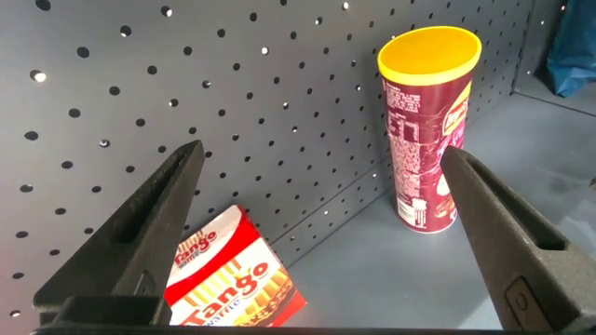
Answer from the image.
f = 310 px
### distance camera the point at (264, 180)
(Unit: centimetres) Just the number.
29.7

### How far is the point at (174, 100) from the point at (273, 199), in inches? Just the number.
5.5

